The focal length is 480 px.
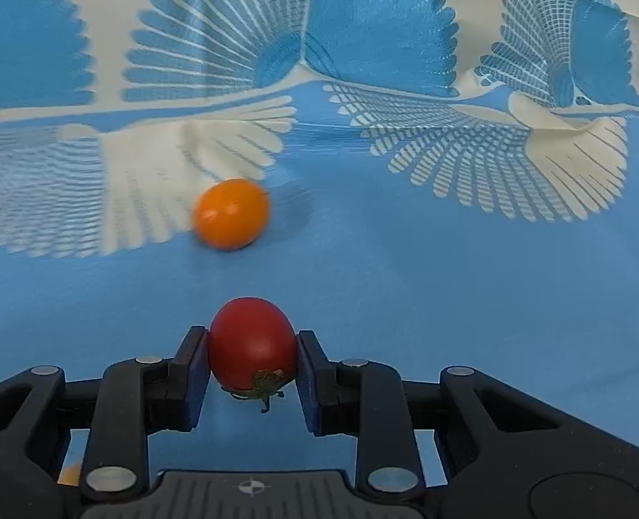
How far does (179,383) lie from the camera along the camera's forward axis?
0.314 ft

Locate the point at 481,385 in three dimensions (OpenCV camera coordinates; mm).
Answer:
(33, 25, 90)

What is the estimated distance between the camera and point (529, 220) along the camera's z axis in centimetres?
28.0

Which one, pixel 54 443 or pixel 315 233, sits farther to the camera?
pixel 315 233

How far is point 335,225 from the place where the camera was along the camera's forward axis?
0.844 feet

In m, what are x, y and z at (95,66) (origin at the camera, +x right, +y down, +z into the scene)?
(-0.169, -0.148, 0.315)

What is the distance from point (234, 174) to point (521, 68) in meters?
0.283

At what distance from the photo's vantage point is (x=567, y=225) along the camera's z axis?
28.1cm

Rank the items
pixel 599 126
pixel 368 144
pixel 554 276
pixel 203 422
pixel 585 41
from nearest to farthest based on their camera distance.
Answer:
pixel 203 422, pixel 554 276, pixel 368 144, pixel 599 126, pixel 585 41

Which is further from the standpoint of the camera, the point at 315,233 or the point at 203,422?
the point at 315,233

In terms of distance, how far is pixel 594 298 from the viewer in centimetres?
24.0

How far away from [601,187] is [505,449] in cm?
31.6

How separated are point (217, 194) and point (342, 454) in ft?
0.453

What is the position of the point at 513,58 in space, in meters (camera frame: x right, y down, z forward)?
(0.178, -0.173, 0.374)

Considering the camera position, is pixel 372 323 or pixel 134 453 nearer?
pixel 134 453

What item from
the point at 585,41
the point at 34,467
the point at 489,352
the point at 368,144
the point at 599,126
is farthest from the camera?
the point at 585,41

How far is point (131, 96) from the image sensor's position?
1.075ft

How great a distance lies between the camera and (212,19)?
32.1 cm

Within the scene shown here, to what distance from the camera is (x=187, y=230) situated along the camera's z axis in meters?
0.249

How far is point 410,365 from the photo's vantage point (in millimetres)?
202

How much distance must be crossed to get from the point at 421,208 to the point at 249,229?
0.104 meters

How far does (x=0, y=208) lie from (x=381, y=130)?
0.256m

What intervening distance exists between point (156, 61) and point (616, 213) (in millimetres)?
357
